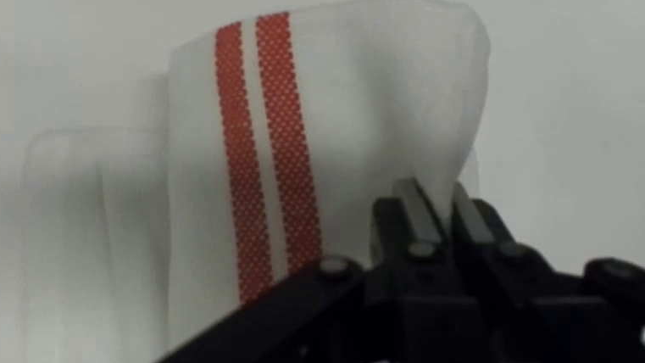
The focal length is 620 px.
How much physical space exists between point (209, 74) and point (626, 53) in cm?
16.7

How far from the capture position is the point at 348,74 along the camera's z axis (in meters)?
0.195

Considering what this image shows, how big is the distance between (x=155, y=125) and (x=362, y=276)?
156 mm

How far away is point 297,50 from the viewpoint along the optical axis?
0.652 feet

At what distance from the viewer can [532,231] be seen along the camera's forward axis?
250 mm

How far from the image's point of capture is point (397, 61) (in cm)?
18.8

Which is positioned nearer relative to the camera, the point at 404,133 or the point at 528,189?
the point at 404,133

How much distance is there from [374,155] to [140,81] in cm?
11.4

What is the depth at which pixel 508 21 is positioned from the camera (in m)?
0.252

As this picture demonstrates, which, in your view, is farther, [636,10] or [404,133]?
[636,10]

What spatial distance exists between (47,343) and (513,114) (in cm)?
20.8

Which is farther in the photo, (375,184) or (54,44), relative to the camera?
(54,44)

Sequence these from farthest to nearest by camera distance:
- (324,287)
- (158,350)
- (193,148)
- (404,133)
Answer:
(158,350) > (193,148) > (404,133) > (324,287)

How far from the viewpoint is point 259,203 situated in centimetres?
20.2

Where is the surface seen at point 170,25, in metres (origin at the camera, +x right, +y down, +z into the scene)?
(-0.063, -0.065, 0.253)

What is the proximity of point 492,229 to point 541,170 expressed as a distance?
0.384ft

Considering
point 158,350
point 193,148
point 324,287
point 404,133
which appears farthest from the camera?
point 158,350

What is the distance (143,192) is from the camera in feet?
0.821

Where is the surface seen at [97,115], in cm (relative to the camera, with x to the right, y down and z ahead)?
(-9.2, -2.7, 25.2)

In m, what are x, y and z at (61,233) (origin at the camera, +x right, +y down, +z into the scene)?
(-0.106, 0.021, 0.251)

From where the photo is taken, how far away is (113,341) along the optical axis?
0.816ft

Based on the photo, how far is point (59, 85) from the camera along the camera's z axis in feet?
0.830

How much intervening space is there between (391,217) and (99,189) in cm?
14.4
